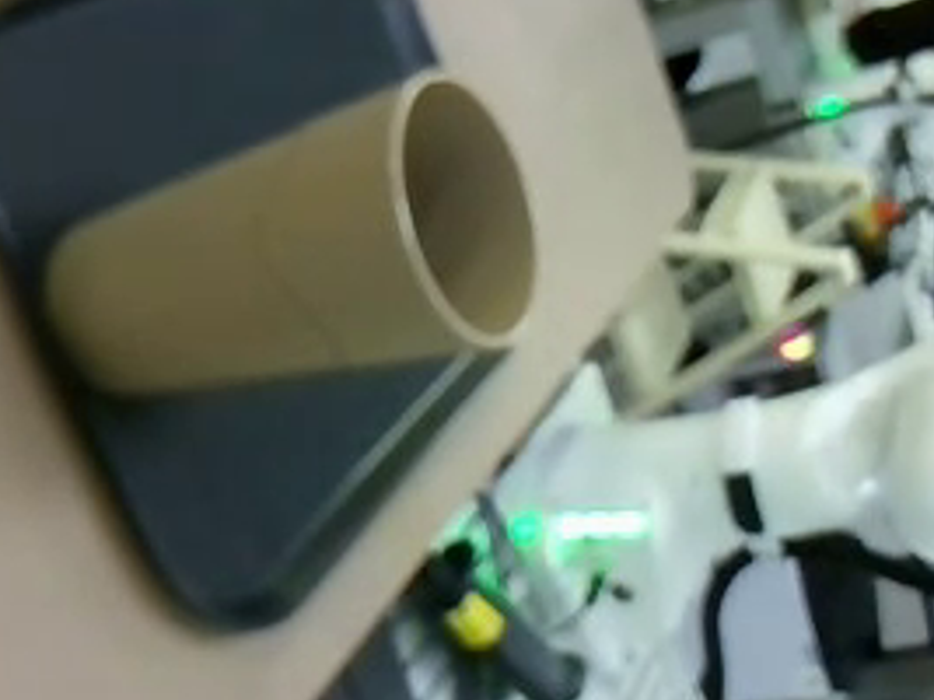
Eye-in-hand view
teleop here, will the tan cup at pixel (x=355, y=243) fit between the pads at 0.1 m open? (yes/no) yes
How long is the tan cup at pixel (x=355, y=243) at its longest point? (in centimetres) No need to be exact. approximately 17 cm
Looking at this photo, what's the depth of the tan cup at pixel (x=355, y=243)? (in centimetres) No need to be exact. approximately 36 cm
